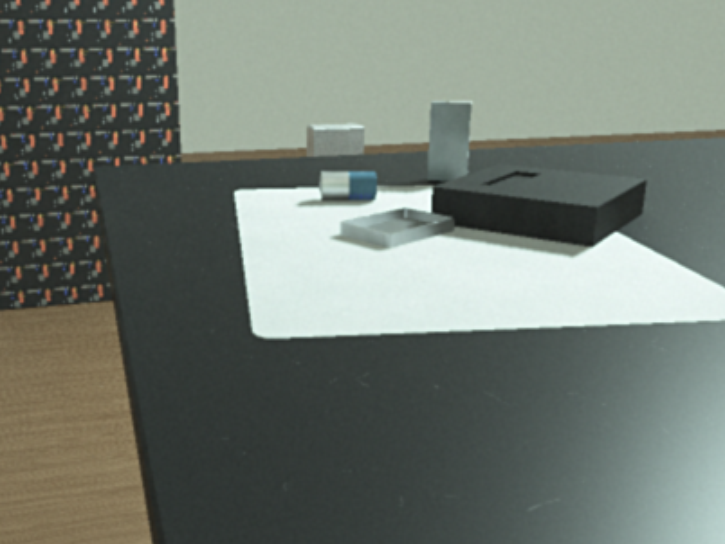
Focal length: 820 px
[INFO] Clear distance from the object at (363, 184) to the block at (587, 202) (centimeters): 7.6
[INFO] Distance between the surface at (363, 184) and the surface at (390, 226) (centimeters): 9.9
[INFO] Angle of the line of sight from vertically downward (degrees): 73
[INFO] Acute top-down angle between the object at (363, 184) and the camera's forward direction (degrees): 83
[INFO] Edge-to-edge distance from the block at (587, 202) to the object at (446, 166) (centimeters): 7.0
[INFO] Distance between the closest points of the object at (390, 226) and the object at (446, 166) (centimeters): 18.0
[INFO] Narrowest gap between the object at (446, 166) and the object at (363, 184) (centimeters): 10.5
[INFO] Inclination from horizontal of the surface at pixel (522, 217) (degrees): 90
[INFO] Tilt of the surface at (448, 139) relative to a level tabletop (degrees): 90
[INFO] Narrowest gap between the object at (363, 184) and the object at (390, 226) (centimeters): 6.7
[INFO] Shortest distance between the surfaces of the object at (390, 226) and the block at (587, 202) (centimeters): 0.5
